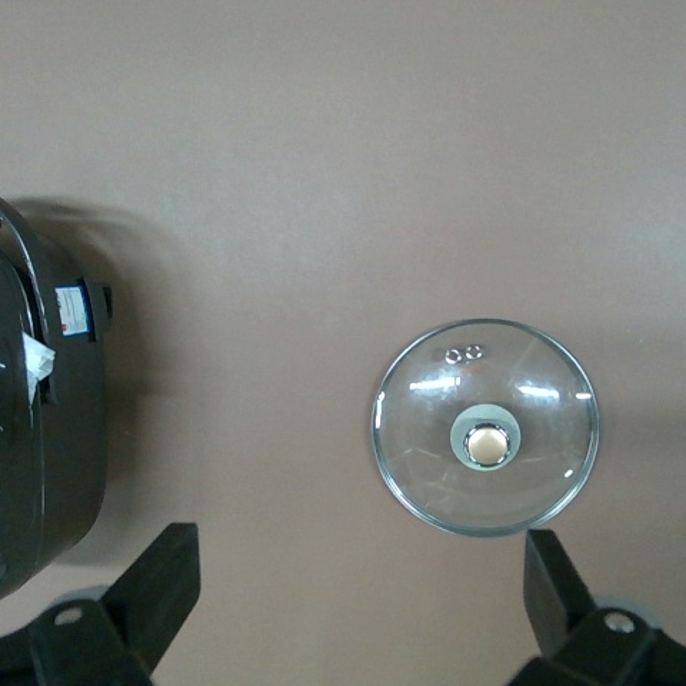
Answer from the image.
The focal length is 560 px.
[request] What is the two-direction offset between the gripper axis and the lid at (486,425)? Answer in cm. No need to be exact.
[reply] Move 10 cm to the right and 5 cm down.
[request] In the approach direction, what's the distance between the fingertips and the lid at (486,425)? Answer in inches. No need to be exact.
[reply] The lid at (486,425) is 15 in ahead.
